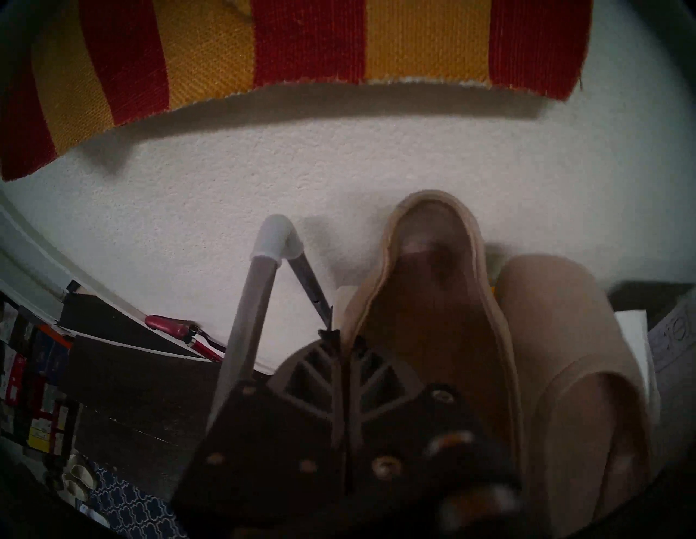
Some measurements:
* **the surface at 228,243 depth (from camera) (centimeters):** 25.2
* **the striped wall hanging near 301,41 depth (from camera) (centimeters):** 9.7
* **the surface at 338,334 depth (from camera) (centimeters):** 12.5
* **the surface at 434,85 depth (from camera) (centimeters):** 12.1
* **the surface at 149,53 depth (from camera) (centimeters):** 10.0
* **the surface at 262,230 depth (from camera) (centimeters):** 13.7
